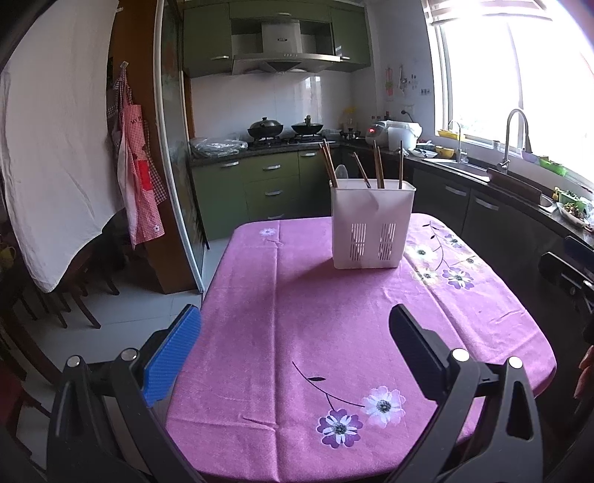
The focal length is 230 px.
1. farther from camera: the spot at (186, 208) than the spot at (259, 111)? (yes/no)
No
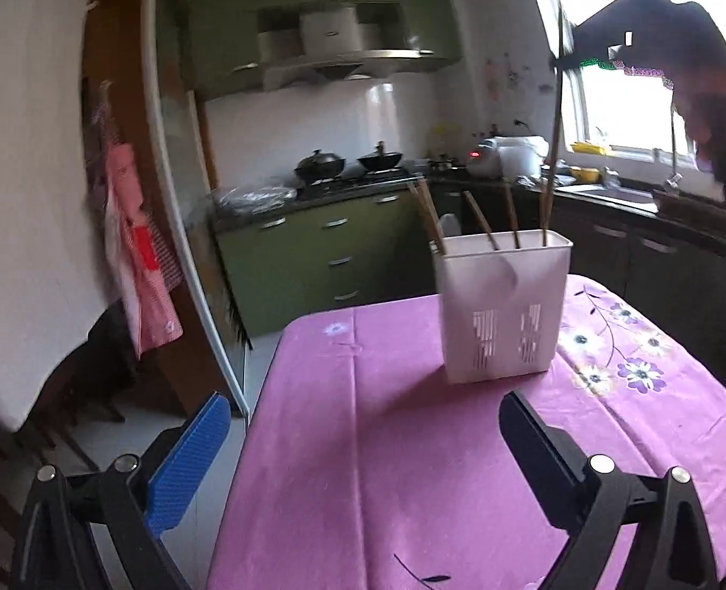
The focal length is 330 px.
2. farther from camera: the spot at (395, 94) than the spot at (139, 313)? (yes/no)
Yes
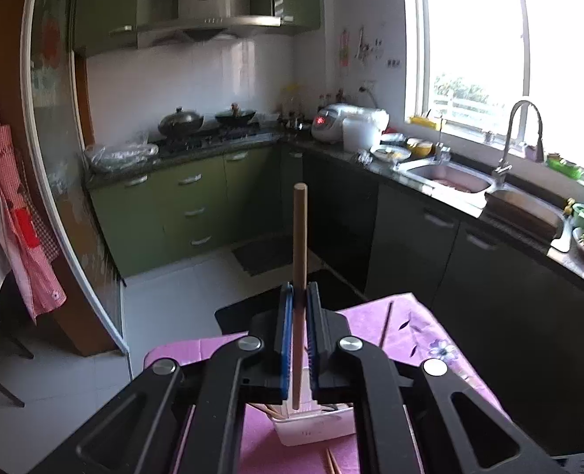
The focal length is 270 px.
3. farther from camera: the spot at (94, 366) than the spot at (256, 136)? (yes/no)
No
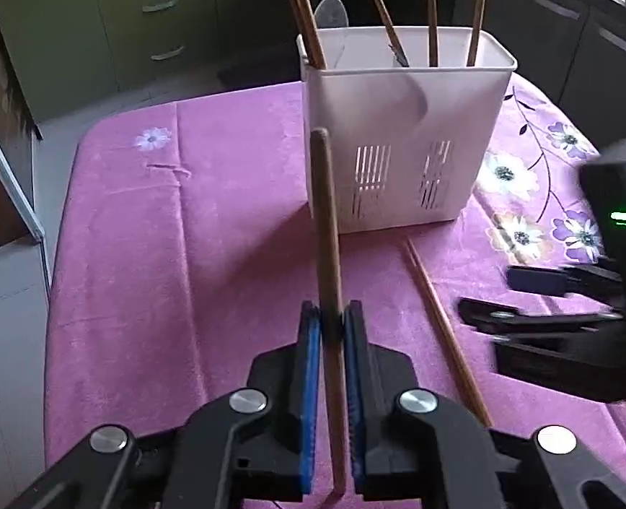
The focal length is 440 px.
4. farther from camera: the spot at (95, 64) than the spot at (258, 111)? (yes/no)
Yes
